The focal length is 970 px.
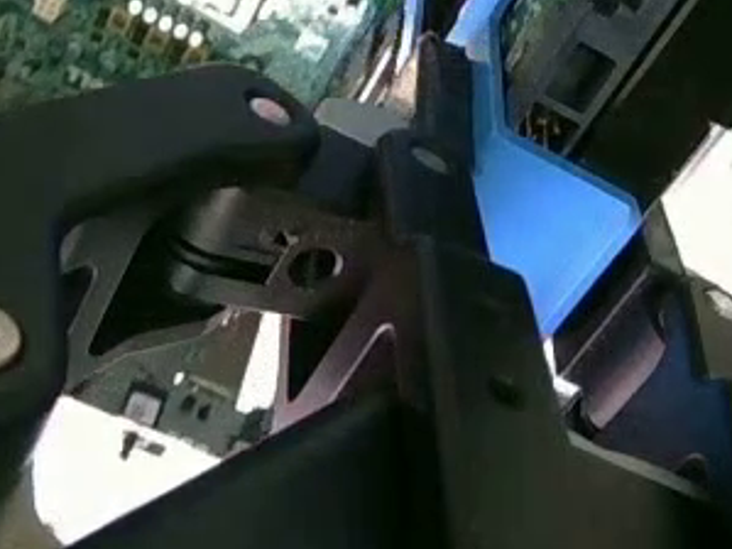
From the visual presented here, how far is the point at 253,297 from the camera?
0.11m

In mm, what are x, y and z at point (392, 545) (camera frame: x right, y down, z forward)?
(2, 20, 73)

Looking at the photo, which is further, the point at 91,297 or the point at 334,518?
the point at 91,297

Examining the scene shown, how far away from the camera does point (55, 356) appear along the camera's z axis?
0.07 meters

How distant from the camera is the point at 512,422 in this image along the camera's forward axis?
79 millimetres

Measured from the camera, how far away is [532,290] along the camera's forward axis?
0.13 m

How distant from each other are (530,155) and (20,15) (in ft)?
1.27

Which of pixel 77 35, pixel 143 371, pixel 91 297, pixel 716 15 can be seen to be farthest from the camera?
pixel 77 35

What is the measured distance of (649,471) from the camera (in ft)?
0.30

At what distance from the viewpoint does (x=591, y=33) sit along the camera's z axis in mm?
124

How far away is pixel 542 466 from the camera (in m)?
0.08

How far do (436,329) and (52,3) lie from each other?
1.314 feet

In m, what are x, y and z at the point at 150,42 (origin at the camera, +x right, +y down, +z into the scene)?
(-0.098, -0.106, 0.445)

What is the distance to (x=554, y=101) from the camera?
0.13 m

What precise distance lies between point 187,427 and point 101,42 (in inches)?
7.30

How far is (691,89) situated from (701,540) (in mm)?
61

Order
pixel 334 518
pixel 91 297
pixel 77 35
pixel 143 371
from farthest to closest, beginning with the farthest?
pixel 77 35 → pixel 143 371 → pixel 91 297 → pixel 334 518

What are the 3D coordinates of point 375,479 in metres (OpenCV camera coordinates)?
(0.001, 0.016, 0.077)

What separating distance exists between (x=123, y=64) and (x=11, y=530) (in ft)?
1.36

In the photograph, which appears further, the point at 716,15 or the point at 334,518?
the point at 716,15

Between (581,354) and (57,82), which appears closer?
(581,354)

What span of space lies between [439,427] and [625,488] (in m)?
0.02

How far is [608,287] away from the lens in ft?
0.44
